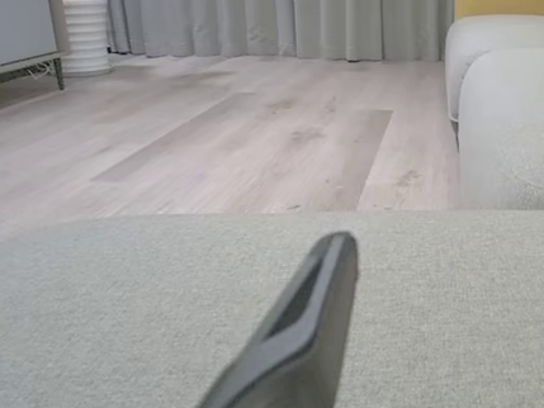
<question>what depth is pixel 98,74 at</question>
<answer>347.1 cm.</answer>
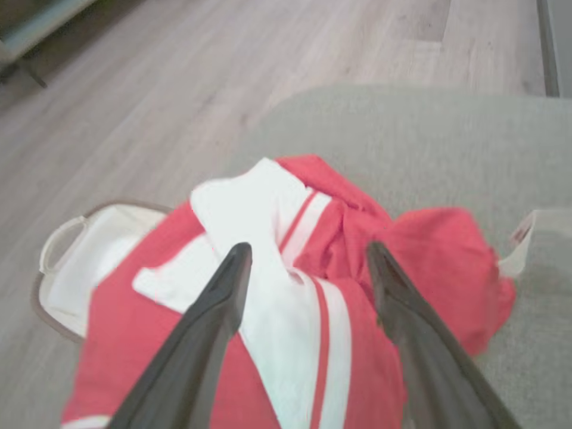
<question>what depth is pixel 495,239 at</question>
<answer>16.8 cm.</answer>
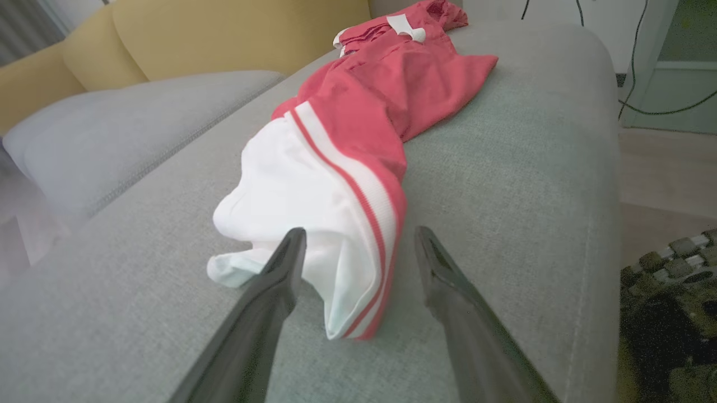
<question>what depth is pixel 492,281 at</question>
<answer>14.4 cm.</answer>
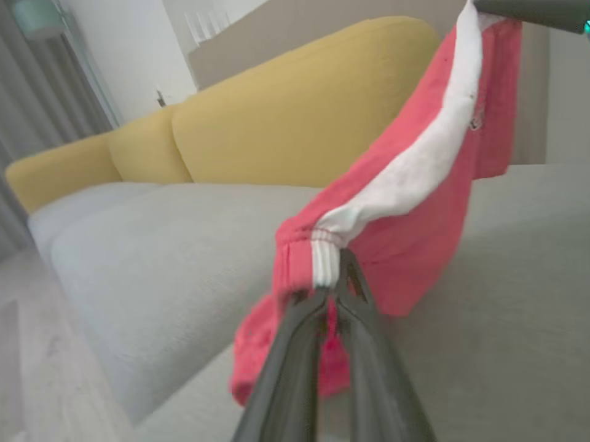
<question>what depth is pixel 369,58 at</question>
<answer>60.0 cm.</answer>
